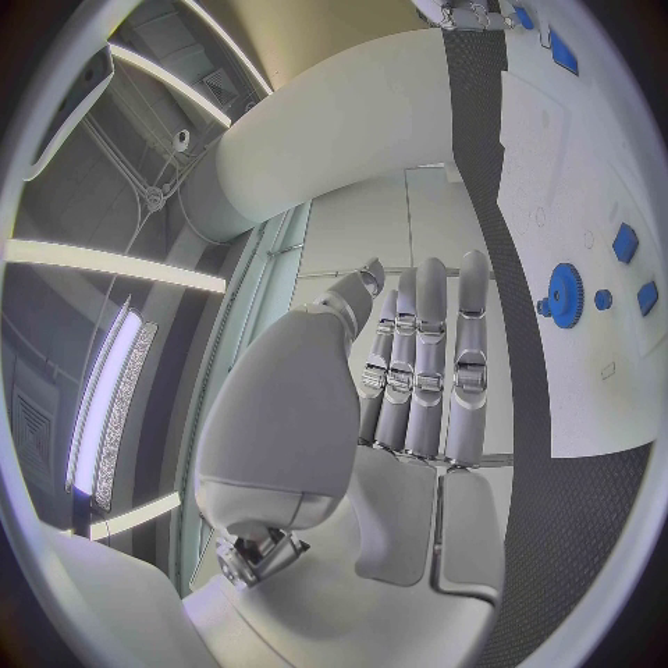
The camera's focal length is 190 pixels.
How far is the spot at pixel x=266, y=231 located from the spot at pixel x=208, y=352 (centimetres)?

118 cm

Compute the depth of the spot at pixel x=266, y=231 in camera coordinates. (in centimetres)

184 cm

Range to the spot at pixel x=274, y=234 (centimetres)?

196 cm

